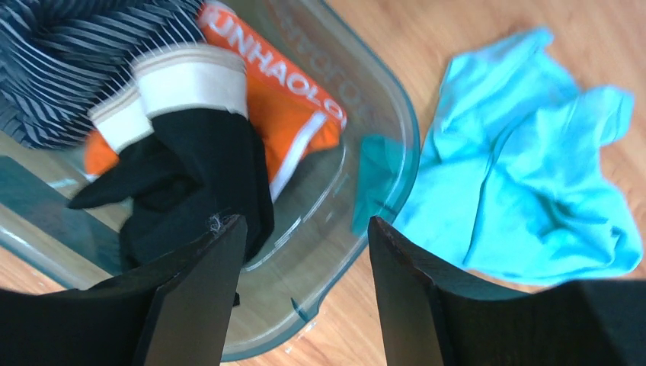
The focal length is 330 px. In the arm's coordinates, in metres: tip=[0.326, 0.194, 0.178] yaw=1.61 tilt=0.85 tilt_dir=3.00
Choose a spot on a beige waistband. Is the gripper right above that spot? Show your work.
Beige waistband: pixel (194, 82)
Where the gripper would land: (279, 195)
Offset right in the picture ~ -0.056 m
Offset up in the picture ~ 0.073 m
Picture right, in the arm's axes = (cos(yaw), sin(yaw)) = (cos(1.61), sin(1.61)) = (-0.039, 0.999)
Picture up, in the arm's axes = (-sin(yaw), cos(yaw)) = (-0.999, -0.039)
Move = offset right * picture right + offset up * picture up = -0.056 * (-0.039, 0.999) + 0.073 * (-0.999, -0.039) = (-0.071, -0.059) m
New position = tip + move = (0.326, 0.194) + (-0.071, -0.059) = (0.255, 0.135) m
Distance to move = sqrt((-0.071)**2 + (-0.059)**2) = 0.092 m
Lined up (within 0.02 m)? 0.092 >= 0.02, so no
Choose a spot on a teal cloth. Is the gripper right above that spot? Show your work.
Teal cloth: pixel (526, 175)
Where the gripper would land: (279, 195)
Offset right in the picture ~ 0.225 m
Offset up in the picture ~ 0.019 m
Picture right, in the arm's axes = (cos(yaw), sin(yaw)) = (cos(1.61), sin(1.61)) = (-0.039, 0.999)
Picture up, in the arm's axes = (-sin(yaw), cos(yaw)) = (-0.999, -0.039)
Move = offset right * picture right + offset up * picture up = 0.225 * (-0.039, 0.999) + 0.019 * (-0.999, -0.039) = (-0.028, 0.224) m
New position = tip + move = (0.326, 0.194) + (-0.028, 0.224) = (0.298, 0.418) m
Distance to move = sqrt((-0.028)**2 + 0.224**2) = 0.226 m
Lined up (within 0.02 m)? 0.226 >= 0.02, so no
